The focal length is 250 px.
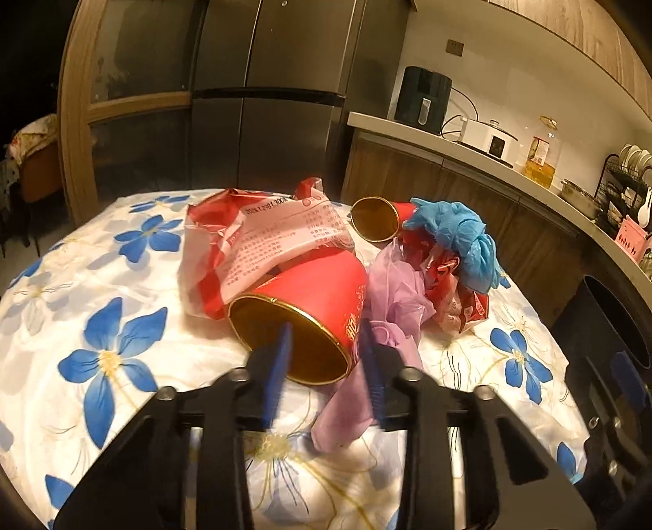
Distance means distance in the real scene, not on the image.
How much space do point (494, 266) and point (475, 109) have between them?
127.5 centimetres

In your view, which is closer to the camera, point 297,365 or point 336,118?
point 297,365

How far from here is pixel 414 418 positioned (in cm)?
5.8

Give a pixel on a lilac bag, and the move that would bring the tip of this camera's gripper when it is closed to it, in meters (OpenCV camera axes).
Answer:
[397, 294], offset (0.055, -0.014, 0.053)

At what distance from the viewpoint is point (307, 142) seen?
28.77 inches

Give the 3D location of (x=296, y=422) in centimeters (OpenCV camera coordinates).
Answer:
(-1.7, 9.2, 12.7)

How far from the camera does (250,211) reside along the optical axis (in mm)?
153

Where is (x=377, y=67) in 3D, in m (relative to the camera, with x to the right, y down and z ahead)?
(0.212, -0.801, 0.760)

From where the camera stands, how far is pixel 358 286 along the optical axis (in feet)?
0.561

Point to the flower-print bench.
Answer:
(82, 309)

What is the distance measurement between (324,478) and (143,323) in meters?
0.160

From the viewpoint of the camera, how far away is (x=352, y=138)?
31.19 inches

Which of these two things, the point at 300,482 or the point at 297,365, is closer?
the point at 300,482

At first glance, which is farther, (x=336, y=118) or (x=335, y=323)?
(x=336, y=118)

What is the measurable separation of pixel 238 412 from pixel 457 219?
0.189 m

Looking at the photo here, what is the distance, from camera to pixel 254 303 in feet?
0.485

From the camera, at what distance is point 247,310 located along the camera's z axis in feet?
0.500

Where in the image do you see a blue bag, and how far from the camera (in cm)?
(460, 236), 17.0 cm

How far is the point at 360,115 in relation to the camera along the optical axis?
0.718 m

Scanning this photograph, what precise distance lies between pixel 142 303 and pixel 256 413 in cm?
16.1
